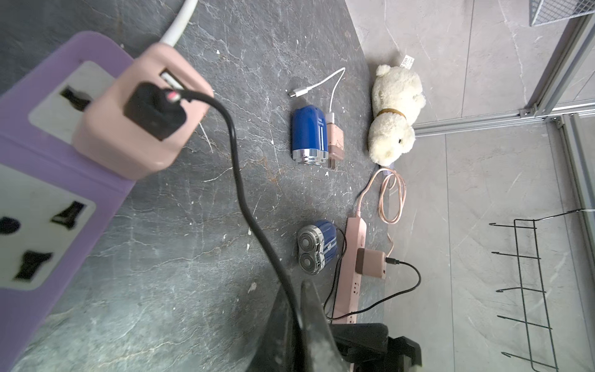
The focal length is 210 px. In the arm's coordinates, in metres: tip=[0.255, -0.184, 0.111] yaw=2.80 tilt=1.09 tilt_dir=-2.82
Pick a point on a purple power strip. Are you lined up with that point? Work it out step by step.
Purple power strip: at (59, 158)
Spot straight below the gripper: (183, 261)
Offset right in the image ≈ -0.068 m
Offset up in the image ≈ 0.057 m
Image right, in the arm's axes = (cos(yaw), sin(yaw)) = (cos(2.80), sin(2.80)) = (-0.942, 0.335)
Image up, in the arm's axes = (-sin(yaw), cos(yaw)) = (-0.335, -0.942)
Move = offset right * image right + offset up * image up = -0.068 * (-0.942, 0.335) + 0.057 * (-0.335, -0.942) = (0.045, -0.076) m
New position = tip + move = (0.255, -0.184) + (0.045, -0.076) = (0.300, -0.260) m
Length of the move = sqrt(0.045^2 + (-0.076)^2) = 0.088 m
Lined up (within 0.02 m)? 0.088 >= 0.02, so no
